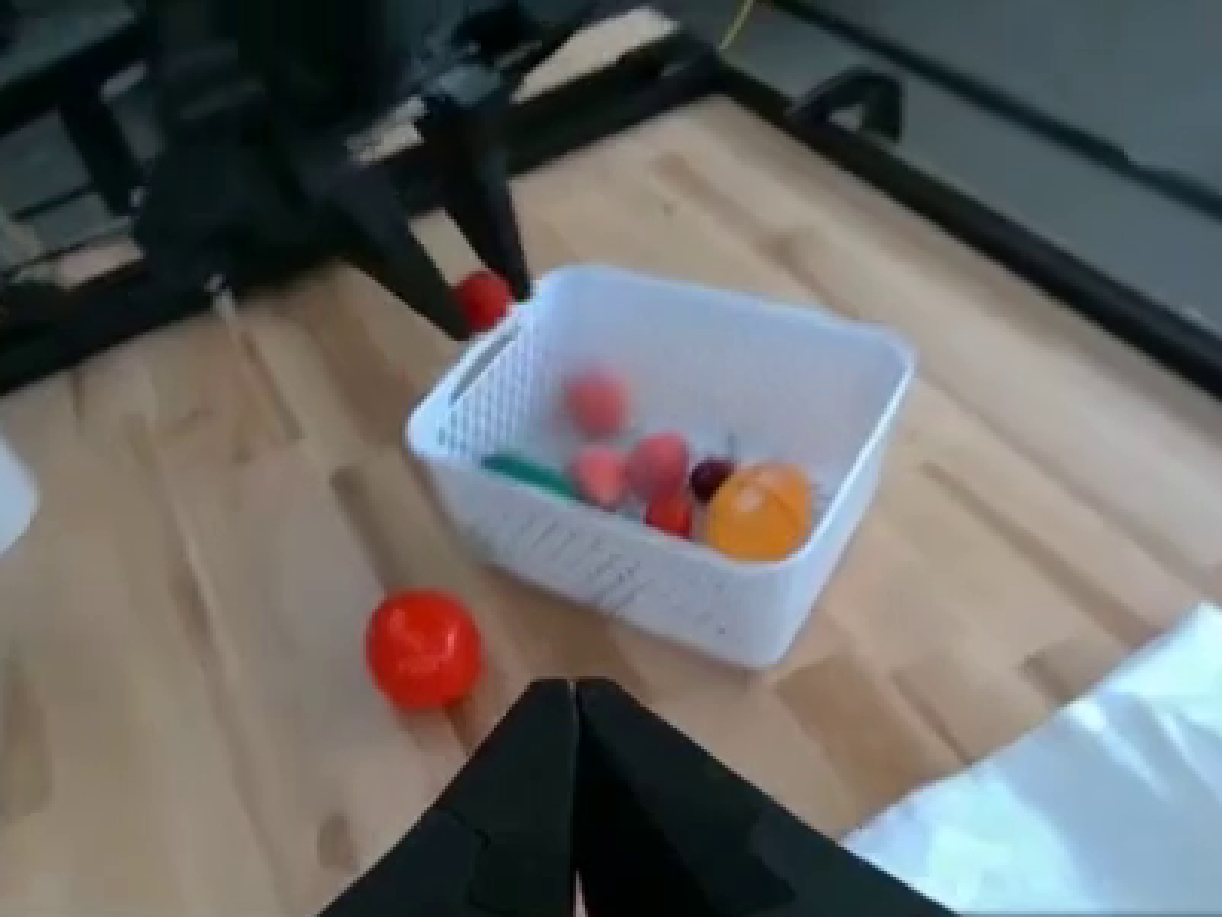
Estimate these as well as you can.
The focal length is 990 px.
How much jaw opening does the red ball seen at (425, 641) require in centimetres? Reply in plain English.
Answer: It's about 5.0 centimeters across.
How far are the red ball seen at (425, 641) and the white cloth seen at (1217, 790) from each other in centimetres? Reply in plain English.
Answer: About 29.8 centimeters, straight-line.
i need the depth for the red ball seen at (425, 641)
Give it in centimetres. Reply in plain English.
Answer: Roughly 43.7 centimeters from the viewpoint.
